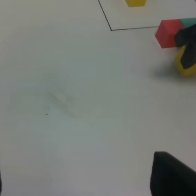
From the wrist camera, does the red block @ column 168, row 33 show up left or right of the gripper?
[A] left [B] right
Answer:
[B]
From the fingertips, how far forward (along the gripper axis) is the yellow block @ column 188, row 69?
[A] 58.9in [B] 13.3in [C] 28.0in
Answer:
[B]
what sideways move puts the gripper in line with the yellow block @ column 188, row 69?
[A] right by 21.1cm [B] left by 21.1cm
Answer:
[A]
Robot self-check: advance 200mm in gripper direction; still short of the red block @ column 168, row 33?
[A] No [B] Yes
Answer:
[B]
